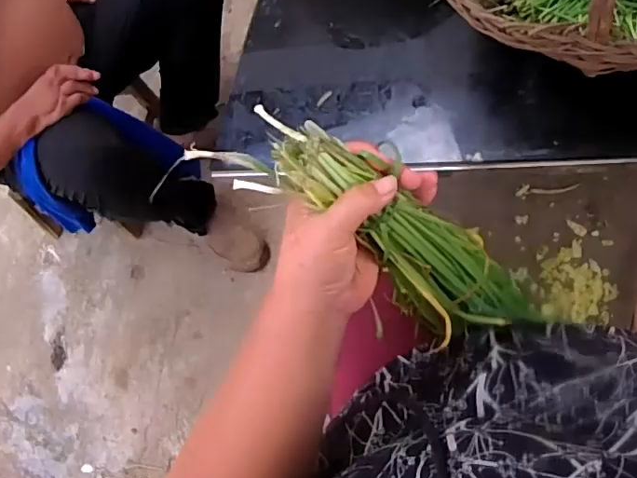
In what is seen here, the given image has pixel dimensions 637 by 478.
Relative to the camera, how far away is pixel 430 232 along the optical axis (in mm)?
399

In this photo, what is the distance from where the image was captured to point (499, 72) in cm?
67.8

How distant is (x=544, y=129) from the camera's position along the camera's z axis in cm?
63.4

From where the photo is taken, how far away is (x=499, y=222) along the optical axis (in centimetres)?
106.0

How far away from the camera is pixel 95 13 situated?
3.712 ft

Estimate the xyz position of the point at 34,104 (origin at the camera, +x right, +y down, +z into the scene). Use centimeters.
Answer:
(-48.8, -19.6, 86.0)

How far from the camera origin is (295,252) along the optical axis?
368 mm

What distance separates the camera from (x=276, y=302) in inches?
14.85

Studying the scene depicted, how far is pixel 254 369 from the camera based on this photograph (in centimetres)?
37.5

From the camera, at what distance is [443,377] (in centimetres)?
42.2
